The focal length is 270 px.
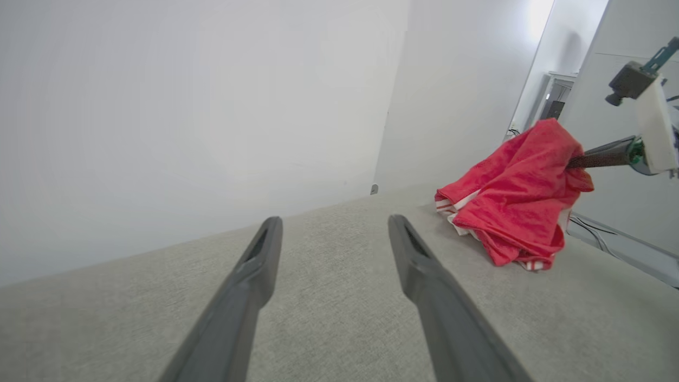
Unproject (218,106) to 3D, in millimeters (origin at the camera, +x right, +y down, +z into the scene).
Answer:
(-176, -123, 382)

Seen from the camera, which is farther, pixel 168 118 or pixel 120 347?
pixel 168 118

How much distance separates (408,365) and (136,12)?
0.421 meters

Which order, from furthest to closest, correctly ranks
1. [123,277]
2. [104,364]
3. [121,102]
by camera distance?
[121,102]
[123,277]
[104,364]

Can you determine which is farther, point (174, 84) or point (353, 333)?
point (174, 84)

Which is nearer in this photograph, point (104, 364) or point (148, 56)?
point (104, 364)

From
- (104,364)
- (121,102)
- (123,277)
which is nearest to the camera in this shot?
(104,364)

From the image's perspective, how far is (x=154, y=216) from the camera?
0.385 meters

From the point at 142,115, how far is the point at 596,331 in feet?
1.752

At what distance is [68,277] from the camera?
0.215 m

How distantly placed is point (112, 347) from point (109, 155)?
25.0 centimetres

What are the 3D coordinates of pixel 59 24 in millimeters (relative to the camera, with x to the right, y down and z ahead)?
(-271, -161, 234)

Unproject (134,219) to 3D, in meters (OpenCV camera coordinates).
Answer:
(-0.288, 0.041, 0.366)

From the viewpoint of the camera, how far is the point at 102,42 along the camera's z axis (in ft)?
0.865

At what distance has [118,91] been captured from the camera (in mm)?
297

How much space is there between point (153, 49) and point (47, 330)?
293mm

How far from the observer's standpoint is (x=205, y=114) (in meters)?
0.376

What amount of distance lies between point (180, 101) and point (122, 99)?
64mm

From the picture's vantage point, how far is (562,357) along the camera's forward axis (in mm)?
200

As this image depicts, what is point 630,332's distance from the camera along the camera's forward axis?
0.231m

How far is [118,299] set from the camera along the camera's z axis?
201mm

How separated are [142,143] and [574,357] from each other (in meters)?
0.501

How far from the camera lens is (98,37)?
0.851ft
